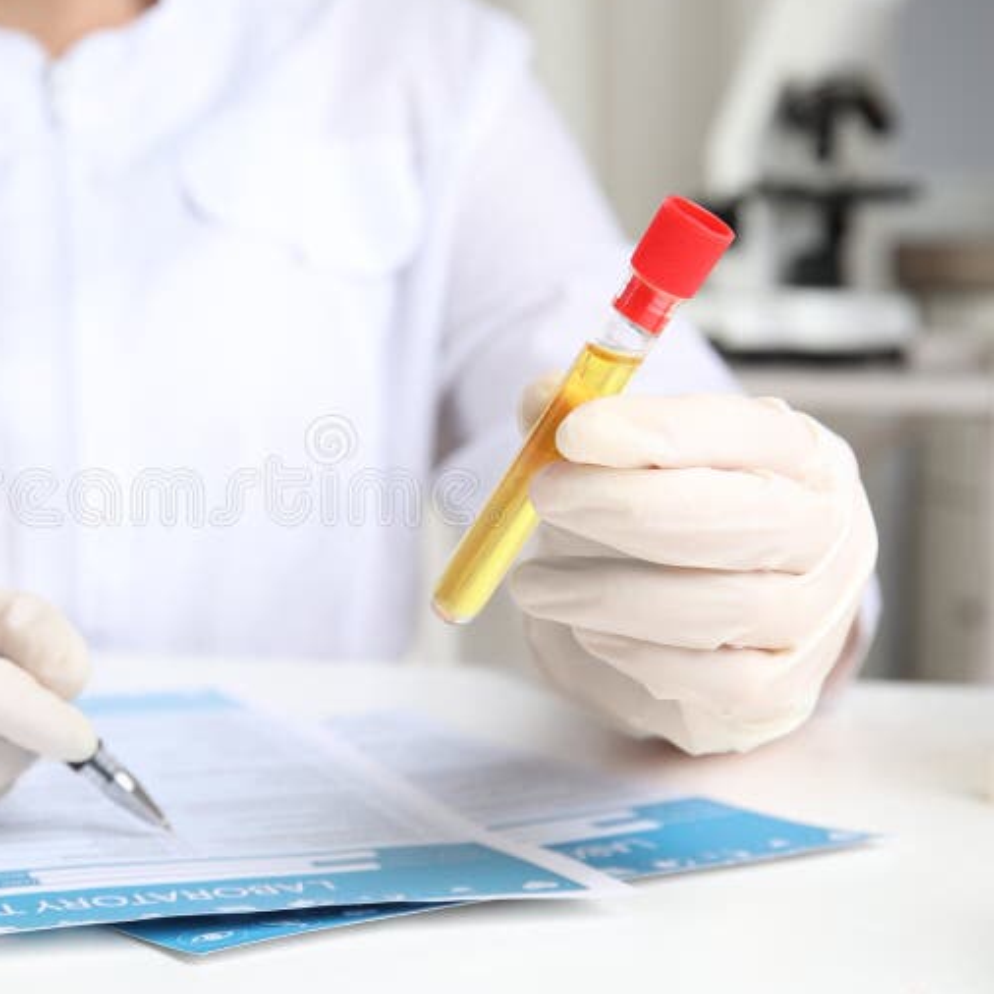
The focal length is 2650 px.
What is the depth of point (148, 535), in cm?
93.4
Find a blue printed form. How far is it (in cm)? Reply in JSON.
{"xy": [55, 849], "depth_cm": 59.1}
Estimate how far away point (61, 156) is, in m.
0.938
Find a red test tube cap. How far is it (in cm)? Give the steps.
Pixel: (672, 262)
Edge pixels: (635, 323), (704, 209)
Apparent span = √((704 - 635)² + (323 - 209)²) = 133 px
Actual span ≈ 2.7 cm
Distance from the camera = focal length × actual span / apparent span = 2650 × 2.7 / 133 = 53.8 cm
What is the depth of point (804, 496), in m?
0.601
